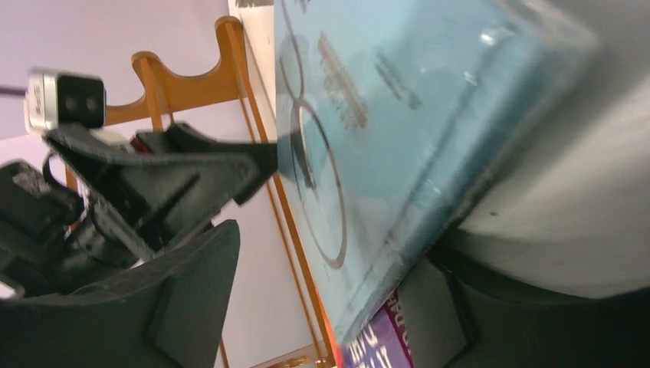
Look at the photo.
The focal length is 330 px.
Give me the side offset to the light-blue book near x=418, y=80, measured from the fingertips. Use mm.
Right 28 millimetres.
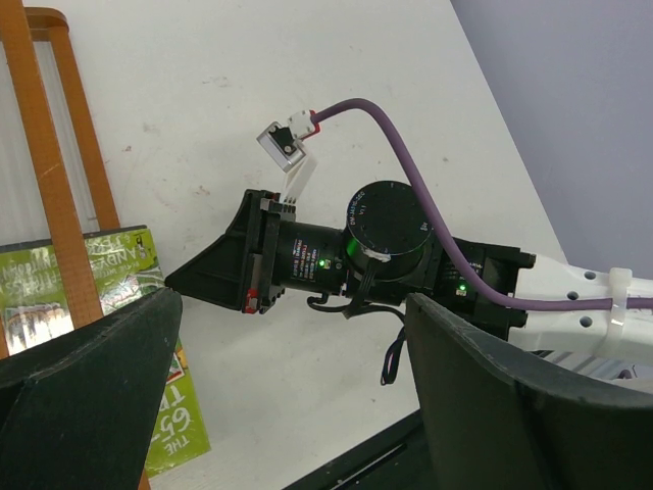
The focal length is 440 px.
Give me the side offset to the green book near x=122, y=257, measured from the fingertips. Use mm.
Left 152 millimetres.
